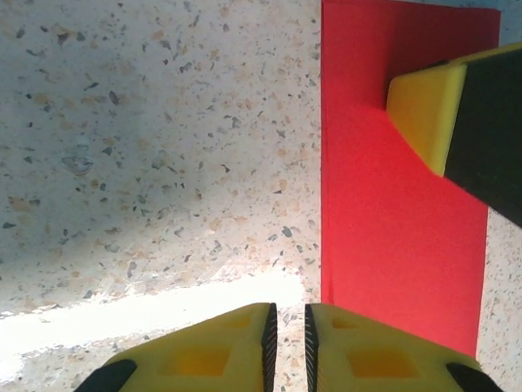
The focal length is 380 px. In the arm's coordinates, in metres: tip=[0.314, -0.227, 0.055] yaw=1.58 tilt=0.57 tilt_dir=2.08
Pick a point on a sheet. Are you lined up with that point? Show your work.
Sheet: pixel (393, 222)
Spot straight below the gripper: (228, 257)
Gap right in the picture ≈ 0.073 m
Gap up in the picture ≈ 0.001 m
Picture right, in the arm's axes = (cos(yaw), sin(yaw)) = (cos(1.58), sin(1.58)) = (-0.009, 1.000)
Picture up, in the arm's axes = (-sin(yaw), cos(yaw)) = (-1.000, -0.009)
Move = gap right * picture right + gap up * picture up = 0.073 * (-0.009, 1.000) + 0.001 * (-1.000, -0.009) = (-0.002, 0.073) m
Target = tip + move = (0.314, -0.227) + (-0.002, 0.073) = (0.312, -0.154) m
Distance to move = sqrt((-0.002)^2 + 0.073^2) = 0.073 m
Lined up (within 0.02 m)? 0.073 >= 0.02, so no
